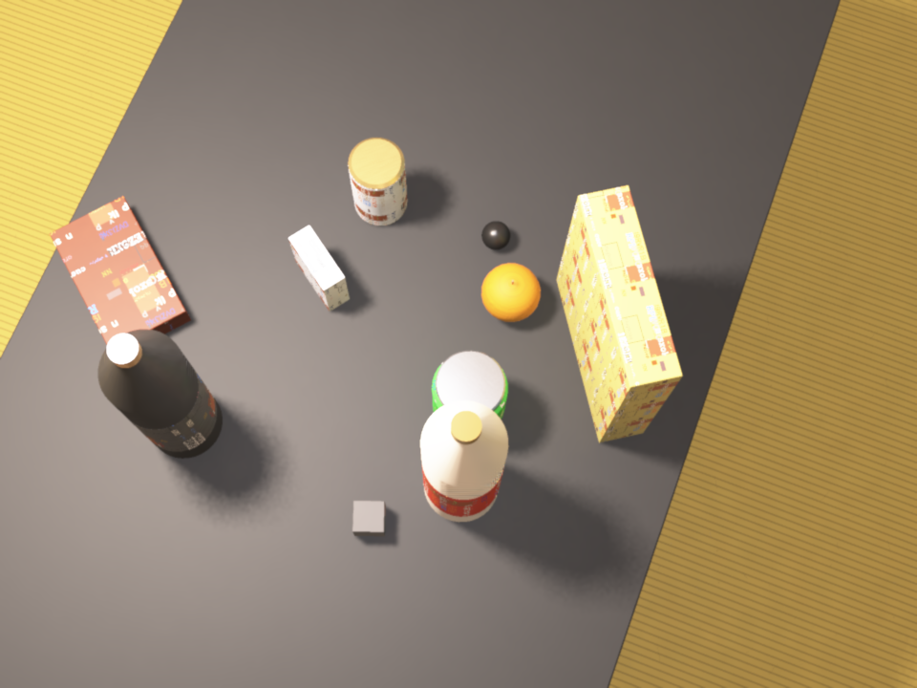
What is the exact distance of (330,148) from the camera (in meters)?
1.613

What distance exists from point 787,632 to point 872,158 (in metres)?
0.968

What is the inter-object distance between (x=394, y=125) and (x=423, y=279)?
0.698ft

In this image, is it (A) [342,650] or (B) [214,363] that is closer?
(A) [342,650]

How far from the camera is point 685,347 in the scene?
1543mm

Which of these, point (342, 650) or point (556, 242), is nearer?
point (342, 650)

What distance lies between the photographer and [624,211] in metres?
1.310

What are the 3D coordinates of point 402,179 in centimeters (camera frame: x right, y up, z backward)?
(-6.6, 19.4, -149.2)

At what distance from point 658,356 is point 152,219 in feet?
2.248

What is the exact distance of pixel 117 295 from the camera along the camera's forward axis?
4.967 feet

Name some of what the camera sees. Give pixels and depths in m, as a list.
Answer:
- block (369,518): 1.443 m
- bottle (463,460): 1.226 m

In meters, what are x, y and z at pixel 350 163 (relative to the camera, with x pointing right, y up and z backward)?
(-0.127, 0.210, -1.476)

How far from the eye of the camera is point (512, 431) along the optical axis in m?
1.510

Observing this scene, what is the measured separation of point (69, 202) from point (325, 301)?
3.868 feet

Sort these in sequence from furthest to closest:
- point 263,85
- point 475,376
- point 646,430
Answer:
point 263,85
point 646,430
point 475,376

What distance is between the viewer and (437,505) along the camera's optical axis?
1.432 meters

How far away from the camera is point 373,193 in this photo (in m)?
1.483

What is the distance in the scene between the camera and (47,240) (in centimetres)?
248.5
